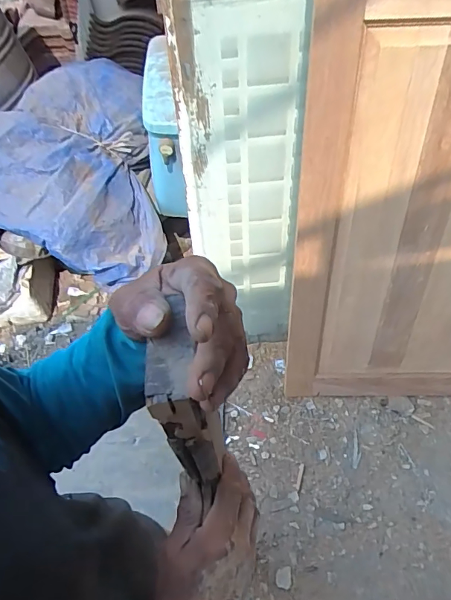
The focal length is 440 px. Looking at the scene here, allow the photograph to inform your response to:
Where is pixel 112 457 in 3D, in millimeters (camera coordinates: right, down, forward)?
(-373, 525, 1409)

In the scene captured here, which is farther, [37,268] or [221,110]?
[37,268]

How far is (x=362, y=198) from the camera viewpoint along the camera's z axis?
107.8 centimetres

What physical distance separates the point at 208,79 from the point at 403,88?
436 millimetres

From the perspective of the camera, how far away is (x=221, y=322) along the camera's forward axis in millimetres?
248

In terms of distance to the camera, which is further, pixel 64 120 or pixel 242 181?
pixel 64 120

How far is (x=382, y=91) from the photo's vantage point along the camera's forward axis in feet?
3.095

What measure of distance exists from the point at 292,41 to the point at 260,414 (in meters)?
1.084

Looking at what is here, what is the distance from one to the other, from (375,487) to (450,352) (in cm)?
50.2

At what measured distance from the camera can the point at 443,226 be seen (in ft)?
3.680

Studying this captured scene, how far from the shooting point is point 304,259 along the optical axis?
1.170 meters

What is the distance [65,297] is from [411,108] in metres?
1.435

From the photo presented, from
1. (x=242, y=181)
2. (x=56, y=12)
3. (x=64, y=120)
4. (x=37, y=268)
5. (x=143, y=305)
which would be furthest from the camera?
(x=56, y=12)

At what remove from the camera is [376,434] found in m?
1.447

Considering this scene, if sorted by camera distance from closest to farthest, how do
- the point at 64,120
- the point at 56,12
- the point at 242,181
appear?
the point at 242,181
the point at 64,120
the point at 56,12

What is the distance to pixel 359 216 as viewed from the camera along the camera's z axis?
1.112m

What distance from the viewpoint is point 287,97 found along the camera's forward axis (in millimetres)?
1120

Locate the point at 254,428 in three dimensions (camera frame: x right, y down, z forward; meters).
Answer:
(0.102, 0.448, 1.471)

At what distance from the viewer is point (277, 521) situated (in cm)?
131.4

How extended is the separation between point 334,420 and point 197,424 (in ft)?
4.287

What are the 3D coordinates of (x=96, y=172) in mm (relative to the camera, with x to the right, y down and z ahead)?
(-395, -386, 1393)

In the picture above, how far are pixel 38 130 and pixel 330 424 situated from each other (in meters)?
1.344

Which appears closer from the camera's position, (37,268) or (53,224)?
(53,224)
